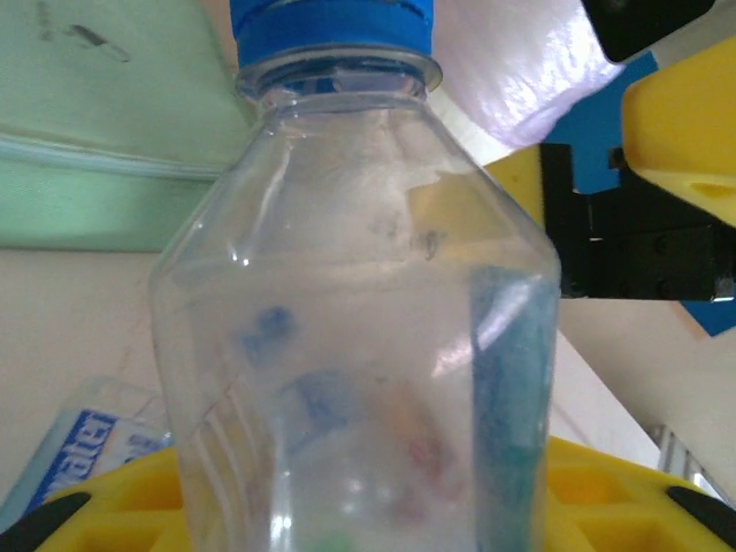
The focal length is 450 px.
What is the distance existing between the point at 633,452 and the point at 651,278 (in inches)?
19.85

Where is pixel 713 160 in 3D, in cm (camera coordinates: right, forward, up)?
(5.0, 6.5, 1.7)

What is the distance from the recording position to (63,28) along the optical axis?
0.313 m

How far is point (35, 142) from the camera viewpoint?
0.792 feet

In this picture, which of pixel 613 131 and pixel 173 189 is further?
pixel 613 131

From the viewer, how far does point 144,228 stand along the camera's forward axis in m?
0.321

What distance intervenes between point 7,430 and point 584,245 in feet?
0.976

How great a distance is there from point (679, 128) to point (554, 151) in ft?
0.390

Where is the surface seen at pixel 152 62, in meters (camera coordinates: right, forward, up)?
(-0.168, 0.347, 0.165)

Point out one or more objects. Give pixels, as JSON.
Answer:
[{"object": "clear blue-capped bottle", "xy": [357, 345]}]

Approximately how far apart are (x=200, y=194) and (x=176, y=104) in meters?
0.073

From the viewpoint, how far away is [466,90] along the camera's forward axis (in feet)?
0.942

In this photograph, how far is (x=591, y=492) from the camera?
0.070 meters

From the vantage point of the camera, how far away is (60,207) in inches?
10.91

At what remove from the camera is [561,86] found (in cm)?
29.4

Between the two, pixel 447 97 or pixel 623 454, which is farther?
pixel 623 454

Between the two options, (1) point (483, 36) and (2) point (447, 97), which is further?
(2) point (447, 97)

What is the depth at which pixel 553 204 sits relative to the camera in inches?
7.02
